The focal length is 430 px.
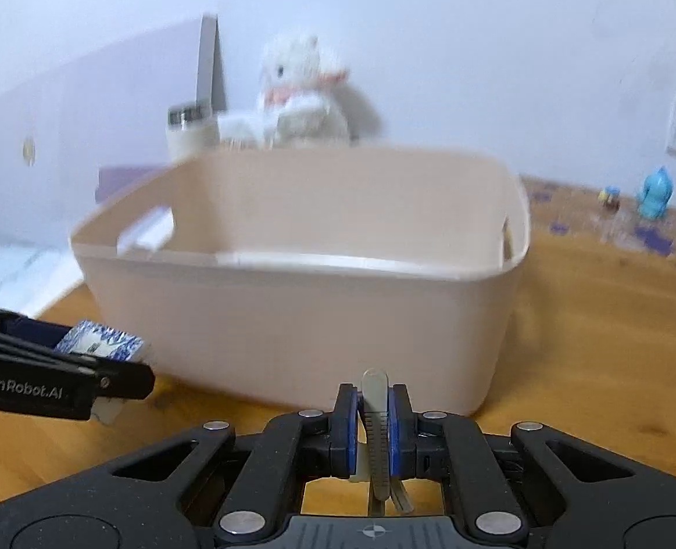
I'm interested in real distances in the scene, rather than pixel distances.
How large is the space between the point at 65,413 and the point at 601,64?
694 mm

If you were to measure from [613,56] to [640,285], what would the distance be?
358 mm

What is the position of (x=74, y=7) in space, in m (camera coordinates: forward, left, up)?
(0.823, 0.711, 0.707)

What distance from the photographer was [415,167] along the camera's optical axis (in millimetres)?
358

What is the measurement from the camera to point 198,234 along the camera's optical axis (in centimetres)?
41.6

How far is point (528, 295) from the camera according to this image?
363 millimetres

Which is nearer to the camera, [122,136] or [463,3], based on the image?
[463,3]

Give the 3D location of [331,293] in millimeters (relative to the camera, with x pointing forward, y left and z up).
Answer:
(198, 3, -9)

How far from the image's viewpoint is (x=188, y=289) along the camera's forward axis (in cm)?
22.2

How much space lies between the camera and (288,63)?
0.598 m

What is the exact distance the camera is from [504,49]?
0.545m

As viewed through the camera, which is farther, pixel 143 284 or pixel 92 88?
pixel 92 88

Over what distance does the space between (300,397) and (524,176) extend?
54.3 centimetres

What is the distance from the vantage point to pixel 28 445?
0.251 m

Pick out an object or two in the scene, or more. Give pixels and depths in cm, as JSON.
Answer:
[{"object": "tub", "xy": [318, 307], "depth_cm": 20.5}]

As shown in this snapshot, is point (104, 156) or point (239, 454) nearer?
point (239, 454)

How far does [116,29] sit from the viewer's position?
808 mm

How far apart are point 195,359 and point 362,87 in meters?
0.567
